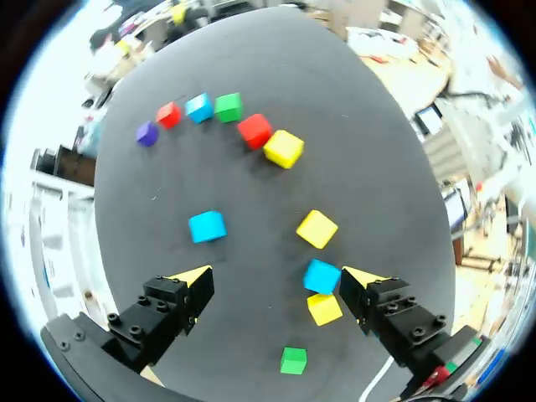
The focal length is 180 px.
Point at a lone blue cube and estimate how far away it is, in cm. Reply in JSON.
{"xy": [207, 226], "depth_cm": 19.3}
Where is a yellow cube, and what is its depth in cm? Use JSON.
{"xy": [324, 308], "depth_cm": 16.9}
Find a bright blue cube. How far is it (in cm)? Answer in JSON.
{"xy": [322, 276], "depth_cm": 17.2}
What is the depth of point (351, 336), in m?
0.183
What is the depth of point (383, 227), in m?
0.200
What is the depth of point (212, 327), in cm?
20.4
